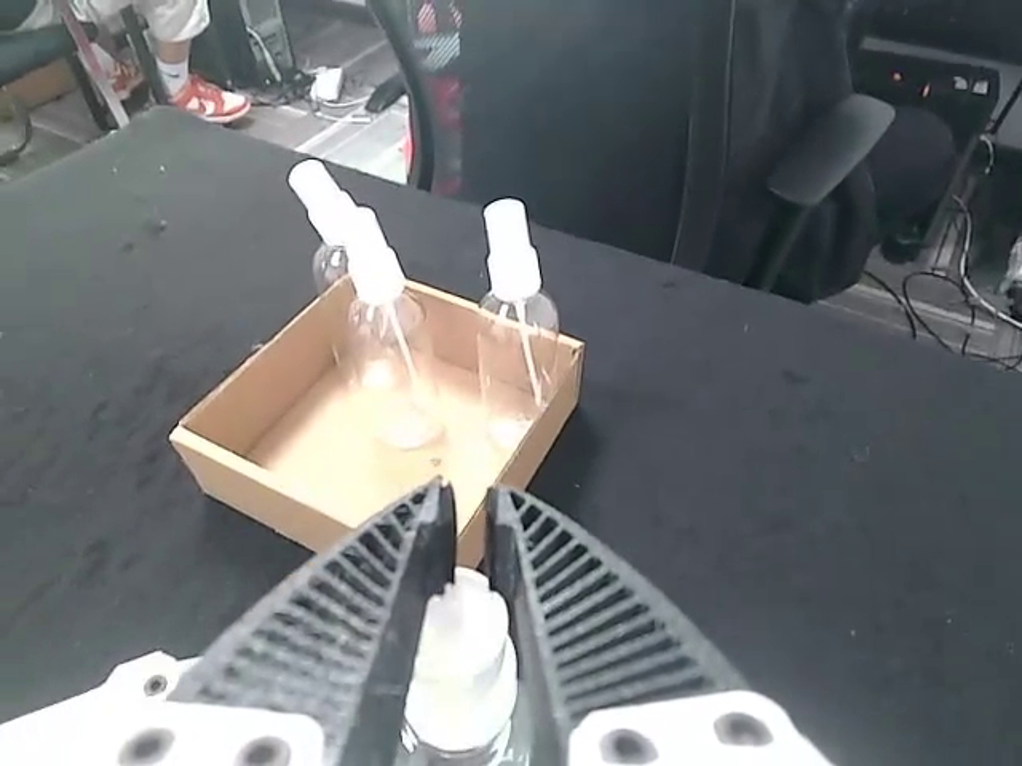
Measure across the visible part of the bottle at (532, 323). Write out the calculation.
Real span ≈ 3.4 cm
Endpoints: (486, 323), (558, 323)
Span in pixels = 558 - 486 = 72 px
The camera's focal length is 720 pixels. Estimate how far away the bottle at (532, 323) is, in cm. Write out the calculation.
Distance from the camera = focal length * real span / span in pixels = 720 * 3.4 / 72 = 34.0 cm
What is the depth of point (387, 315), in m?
0.35
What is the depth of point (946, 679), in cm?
30.4
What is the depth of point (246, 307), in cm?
45.5
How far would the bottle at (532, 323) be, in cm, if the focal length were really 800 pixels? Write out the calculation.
Distance from the camera = focal length * real span / span in pixels = 800 * 3.4 / 72 = 37.8 cm
